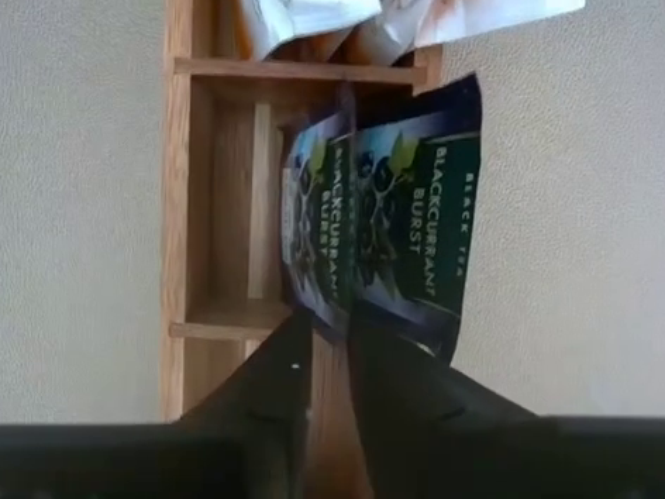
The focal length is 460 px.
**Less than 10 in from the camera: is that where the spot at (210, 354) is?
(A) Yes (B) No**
(A) Yes

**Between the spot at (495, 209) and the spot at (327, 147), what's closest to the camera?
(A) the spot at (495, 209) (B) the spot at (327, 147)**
(B) the spot at (327, 147)

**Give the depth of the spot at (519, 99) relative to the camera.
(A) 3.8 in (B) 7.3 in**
(B) 7.3 in

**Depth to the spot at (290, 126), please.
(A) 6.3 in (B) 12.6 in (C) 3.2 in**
(A) 6.3 in

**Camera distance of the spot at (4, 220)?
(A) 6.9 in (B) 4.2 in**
(A) 6.9 in

